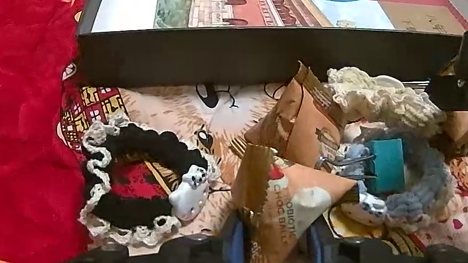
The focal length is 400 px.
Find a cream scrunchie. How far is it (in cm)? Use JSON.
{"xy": [386, 94], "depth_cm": 19.5}
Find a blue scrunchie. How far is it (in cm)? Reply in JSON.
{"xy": [422, 179], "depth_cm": 18.7}
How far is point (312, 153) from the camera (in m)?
0.18
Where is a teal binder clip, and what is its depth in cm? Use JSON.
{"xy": [386, 159], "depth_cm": 18.9}
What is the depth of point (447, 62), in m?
0.25
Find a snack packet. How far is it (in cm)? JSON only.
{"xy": [281, 207], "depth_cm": 13.1}
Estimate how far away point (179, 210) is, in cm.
16.6
